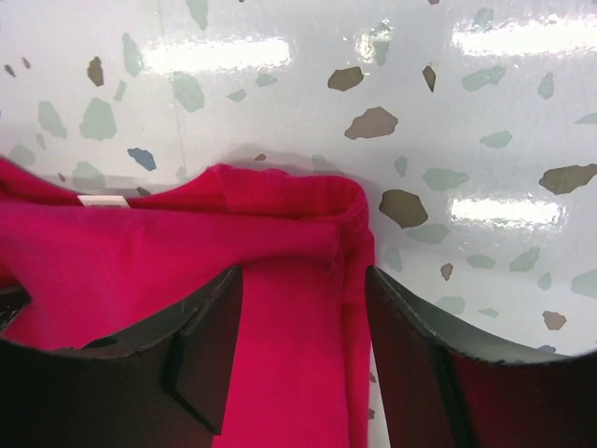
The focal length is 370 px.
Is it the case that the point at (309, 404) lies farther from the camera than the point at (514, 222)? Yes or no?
yes
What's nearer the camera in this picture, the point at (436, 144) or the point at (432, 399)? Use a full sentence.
Between the point at (432, 399) and the point at (436, 144), the nearer to the camera turns out to be the point at (432, 399).
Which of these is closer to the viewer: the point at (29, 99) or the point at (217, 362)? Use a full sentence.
Between the point at (29, 99) and the point at (217, 362), the lens is nearest to the point at (217, 362).
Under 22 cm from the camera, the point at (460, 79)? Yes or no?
yes
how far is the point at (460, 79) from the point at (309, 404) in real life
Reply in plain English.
Straight-line distance, the point at (309, 404) to the point at (460, 79): 16.5 cm.
